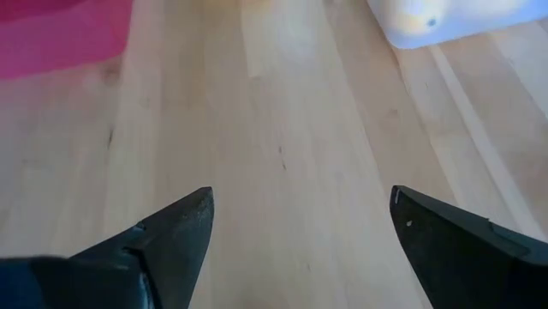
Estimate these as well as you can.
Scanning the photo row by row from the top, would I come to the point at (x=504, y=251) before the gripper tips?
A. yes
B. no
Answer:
B.
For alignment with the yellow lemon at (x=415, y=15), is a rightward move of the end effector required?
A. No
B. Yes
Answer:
B.
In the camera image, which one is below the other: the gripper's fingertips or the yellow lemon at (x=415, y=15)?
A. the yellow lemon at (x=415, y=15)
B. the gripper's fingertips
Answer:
B.
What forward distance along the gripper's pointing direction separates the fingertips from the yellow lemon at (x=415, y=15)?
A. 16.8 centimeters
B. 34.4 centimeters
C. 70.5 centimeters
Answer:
A.
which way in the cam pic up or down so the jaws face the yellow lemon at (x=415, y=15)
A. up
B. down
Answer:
A.
